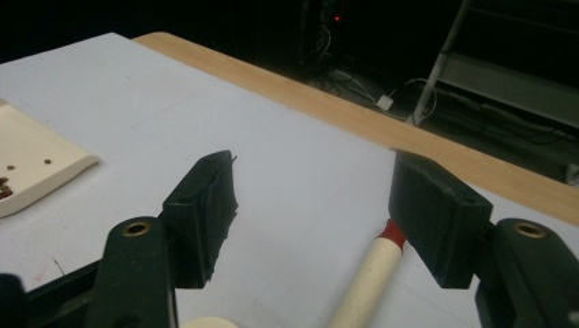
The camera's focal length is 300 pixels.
[request] Need depth of pixel (347, 30) from the camera.
[reply] Depth: 177.1 cm.
[request] How far back from the lens is pixel (508, 234)?
[reply] 6.5 cm or so.
[request] What depth would a depth sensor at the camera report for pixel (44, 243)?
[reply] That's 22.9 cm.
[request] Pixel (346, 197) is how far from pixel (489, 49)?
[reply] roughly 135.8 cm
[request] Estimate the camera's range to pixel (346, 197).
[reply] It's 28.4 cm away.
[request] Please tell me the depth of pixel (122, 175) as seen from the camera.
[reply] That's 28.6 cm.
[request] Estimate the real-world distance between pixel (422, 18) and pixel (44, 243).
[reply] Roughly 160.7 cm.
[request] Please tell me the depth of pixel (422, 18) as seen from the camera.
[reply] Looks like 138.7 cm.
